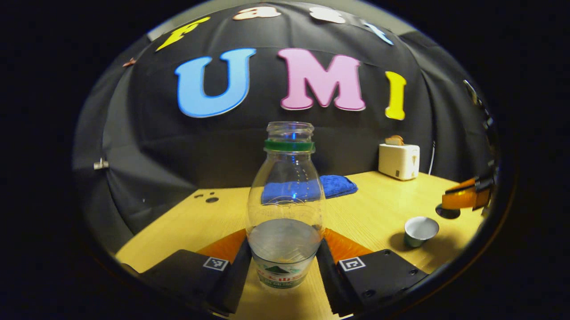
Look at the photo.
Let me check the distance from pixel <217, 240> to pixel <342, 173>. (in centimeters) 56.9 cm
what depth is pixel <169, 118> at
(in centimeters) 39.4 cm
Give me the depth of pixel <229, 148>. (in centimeters) 48.4 cm
Which of pixel <219, 247> and pixel <342, 173> is the camera farther from? pixel <342, 173>
If you measured from the camera, how much farther would pixel <327, 138> be than pixel <292, 133>? (in centimeters) 44.7 cm
From where this photo was taken, how far away is pixel <217, 240>? (in centimeters) 24.6 cm
Estimate how far pixel <219, 247> lies from pixel <327, 138> in the physical scene. (in centimeters) 53.1 cm
